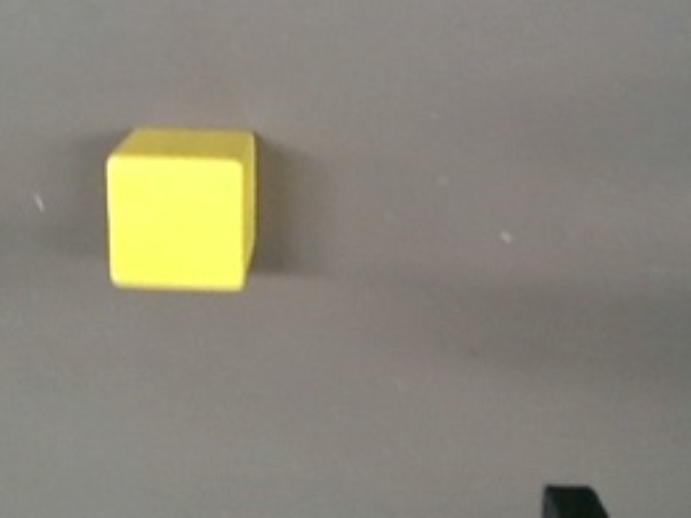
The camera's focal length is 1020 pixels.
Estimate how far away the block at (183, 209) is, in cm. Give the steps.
True span ≈ 6.2 cm
Endpoints: (183, 129), (183, 289)
Apparent span = 289 - 129 = 160 px
Depth = focal length × true span / apparent span = 1020 × 6.2 / 160 = 39.5 cm
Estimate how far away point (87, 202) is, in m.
0.42
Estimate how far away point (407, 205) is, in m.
0.42
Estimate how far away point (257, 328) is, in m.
0.43
